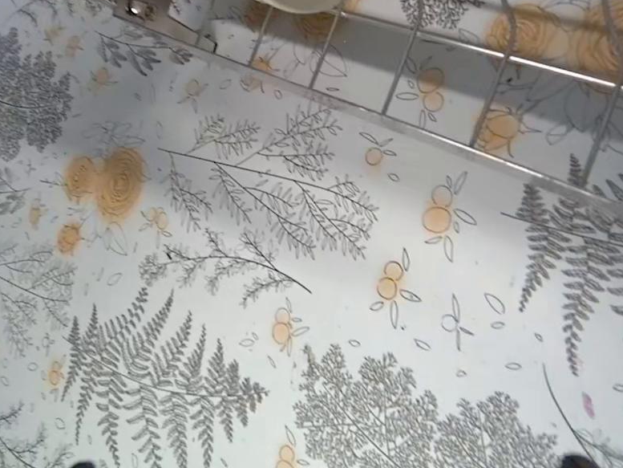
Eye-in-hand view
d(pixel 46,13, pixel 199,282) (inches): 10
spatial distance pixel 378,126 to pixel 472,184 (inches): 2
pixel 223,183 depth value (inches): 12
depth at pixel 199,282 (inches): 12
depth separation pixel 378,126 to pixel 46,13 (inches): 6
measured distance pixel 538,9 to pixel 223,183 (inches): 7
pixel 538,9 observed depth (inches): 9
